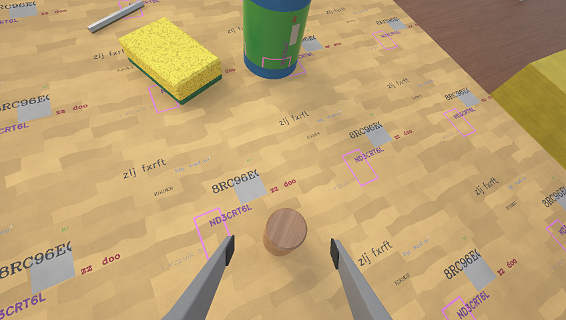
The image puts the cylinder near (284,231) at a depth of 7 inches.
From the viewpoint of this photo, the sponge near (172,59) is 10 inches away.
Between the spot at pixel (140,150) and the spot at pixel (482,93), the one that comes first in depth is the spot at pixel (140,150).
